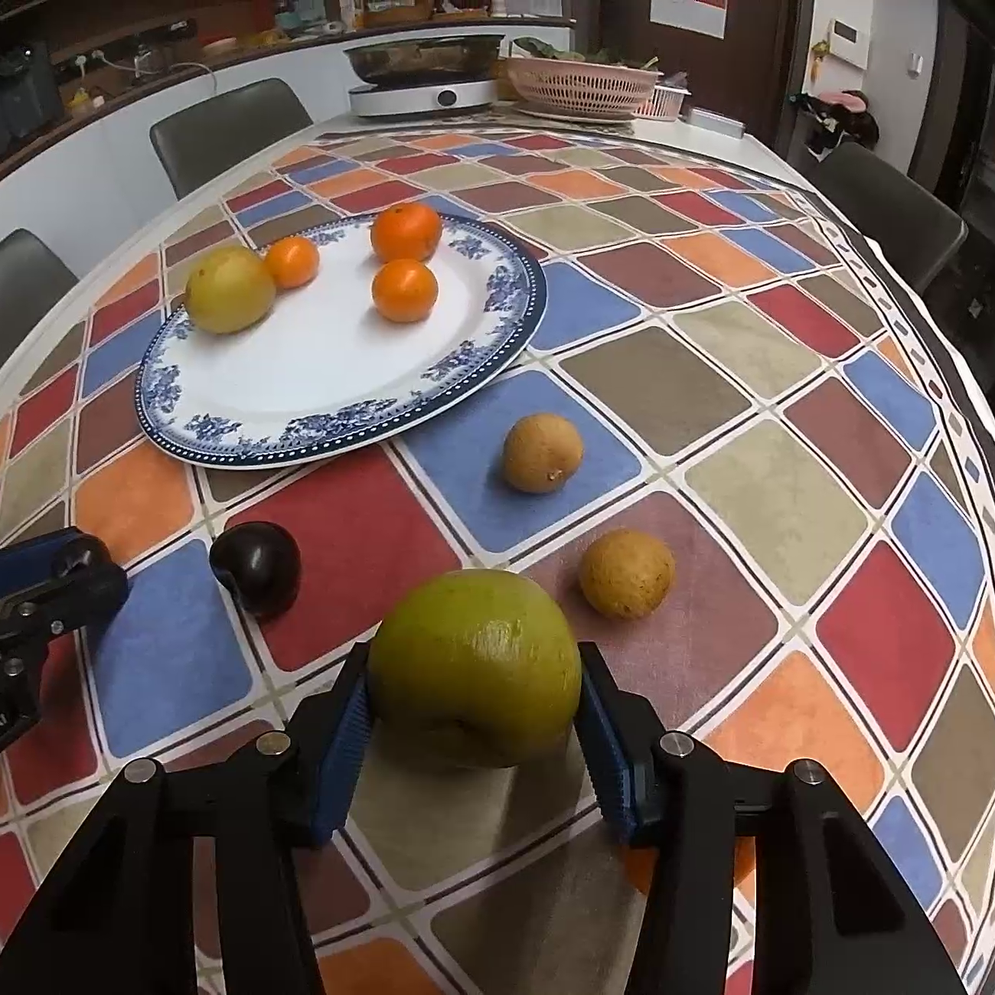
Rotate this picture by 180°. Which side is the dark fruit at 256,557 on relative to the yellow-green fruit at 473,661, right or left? right
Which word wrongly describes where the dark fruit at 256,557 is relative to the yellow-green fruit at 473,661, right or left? right
